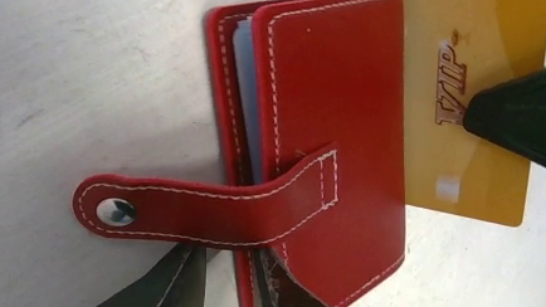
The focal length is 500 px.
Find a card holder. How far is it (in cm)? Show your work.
Pixel: (328, 212)
Edge pixels: (237, 5), (239, 304)
Span in the image = √((239 - 237)² + (304 - 5)²) = 299 px
Physical span ≈ 9.4 cm
Distance from the camera = focal length × physical span / span in the image = 500 × 9.4 / 299 = 15.7 cm
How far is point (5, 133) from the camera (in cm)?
11.2
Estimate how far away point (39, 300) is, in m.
0.125
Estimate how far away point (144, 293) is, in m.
0.098
